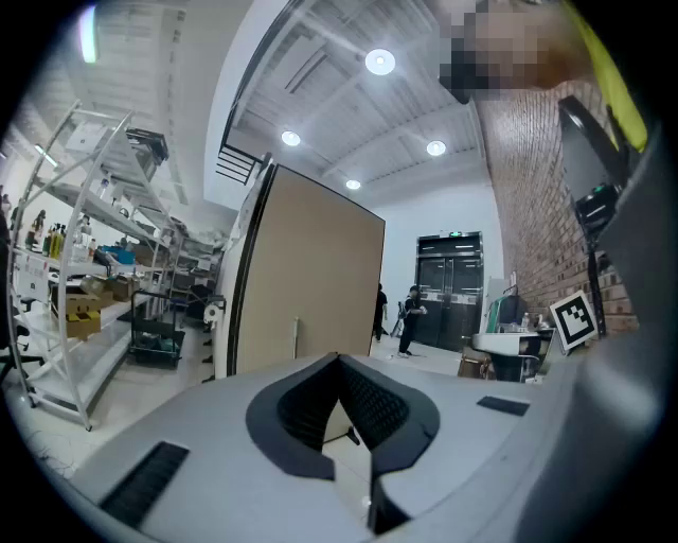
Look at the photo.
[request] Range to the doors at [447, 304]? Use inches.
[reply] 172.7 inches
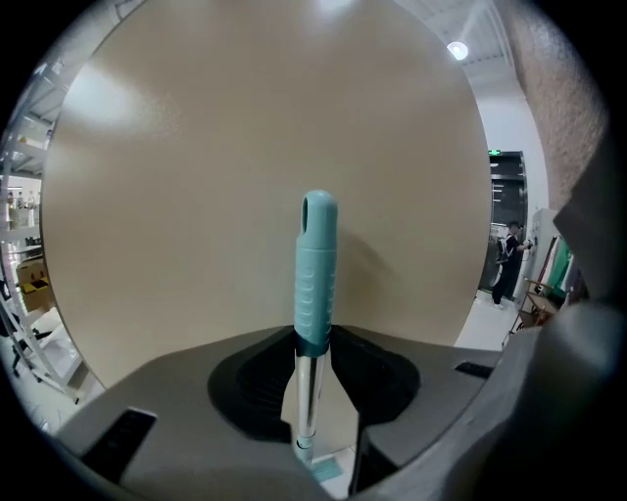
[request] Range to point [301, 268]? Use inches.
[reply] 3.4 inches
